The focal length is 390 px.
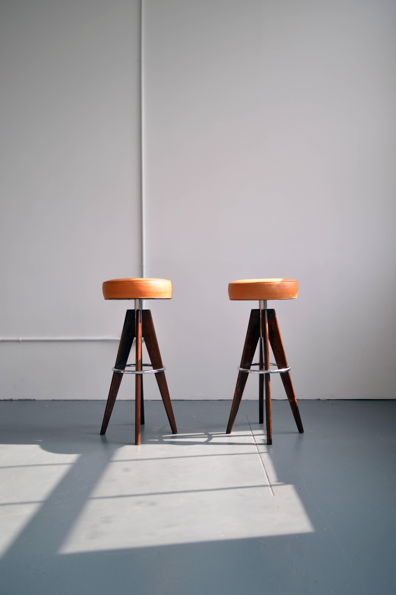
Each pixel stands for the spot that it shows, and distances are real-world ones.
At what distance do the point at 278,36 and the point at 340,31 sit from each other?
49cm

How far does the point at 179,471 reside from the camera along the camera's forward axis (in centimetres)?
186

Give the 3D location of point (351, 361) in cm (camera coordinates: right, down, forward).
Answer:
(124, 52, 317)

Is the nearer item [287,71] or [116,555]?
[116,555]

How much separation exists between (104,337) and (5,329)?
0.83 metres

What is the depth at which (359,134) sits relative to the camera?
3143 mm

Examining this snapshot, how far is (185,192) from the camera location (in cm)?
318

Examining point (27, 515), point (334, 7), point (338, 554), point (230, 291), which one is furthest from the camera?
point (334, 7)

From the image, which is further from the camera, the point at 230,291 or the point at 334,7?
the point at 334,7

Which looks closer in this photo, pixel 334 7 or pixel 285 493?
pixel 285 493

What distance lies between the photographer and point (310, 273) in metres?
3.18

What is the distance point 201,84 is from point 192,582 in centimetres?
325

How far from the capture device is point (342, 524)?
4.62 ft

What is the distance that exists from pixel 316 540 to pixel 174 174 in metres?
2.67

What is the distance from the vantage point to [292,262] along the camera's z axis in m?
3.18

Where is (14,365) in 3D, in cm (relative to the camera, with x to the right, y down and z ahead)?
(-151, 56, 323)

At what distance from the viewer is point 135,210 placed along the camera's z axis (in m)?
3.19

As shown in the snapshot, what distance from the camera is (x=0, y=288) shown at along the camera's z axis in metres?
3.25

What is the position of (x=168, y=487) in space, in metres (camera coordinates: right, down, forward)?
(-0.13, 0.83, 1.70)

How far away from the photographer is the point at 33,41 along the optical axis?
3203 millimetres

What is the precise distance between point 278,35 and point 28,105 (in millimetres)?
2111

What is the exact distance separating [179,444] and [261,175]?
2142 mm

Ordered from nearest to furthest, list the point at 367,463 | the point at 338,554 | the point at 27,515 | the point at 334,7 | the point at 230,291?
the point at 338,554, the point at 27,515, the point at 367,463, the point at 230,291, the point at 334,7
